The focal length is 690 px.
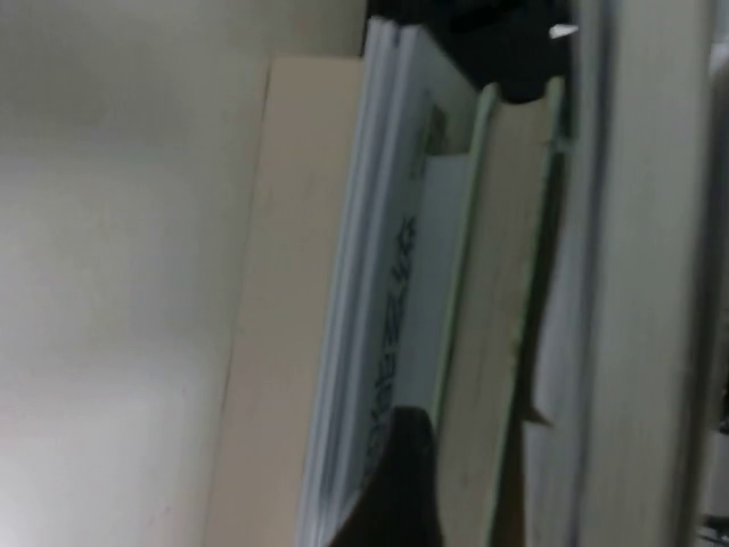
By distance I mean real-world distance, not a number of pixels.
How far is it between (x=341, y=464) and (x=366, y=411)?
0.053 ft

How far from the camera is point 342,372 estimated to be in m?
0.191

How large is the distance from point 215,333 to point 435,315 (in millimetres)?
69

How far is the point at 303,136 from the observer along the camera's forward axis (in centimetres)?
20.6

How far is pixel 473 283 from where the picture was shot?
203 mm

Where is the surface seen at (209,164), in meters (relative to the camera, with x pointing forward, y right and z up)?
(0.206, -0.045, 0.035)

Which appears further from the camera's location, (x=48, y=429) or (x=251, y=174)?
(x=251, y=174)

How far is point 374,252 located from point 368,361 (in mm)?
32

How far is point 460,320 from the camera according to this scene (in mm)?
204

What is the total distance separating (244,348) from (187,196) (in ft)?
0.164

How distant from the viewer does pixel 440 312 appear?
0.680 feet

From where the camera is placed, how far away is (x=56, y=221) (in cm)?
16.0

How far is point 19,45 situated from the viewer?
0.147 meters

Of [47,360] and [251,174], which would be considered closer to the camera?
[47,360]

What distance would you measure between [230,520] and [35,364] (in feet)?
0.282

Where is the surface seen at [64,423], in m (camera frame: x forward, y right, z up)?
(0.168, -0.072, -0.034)

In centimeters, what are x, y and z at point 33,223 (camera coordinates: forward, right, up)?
(15.6, -7.3, 1.3)

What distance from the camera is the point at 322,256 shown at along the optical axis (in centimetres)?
19.6

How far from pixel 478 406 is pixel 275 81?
0.118 meters

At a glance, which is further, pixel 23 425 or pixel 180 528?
pixel 180 528

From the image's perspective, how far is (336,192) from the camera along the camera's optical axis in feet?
0.641
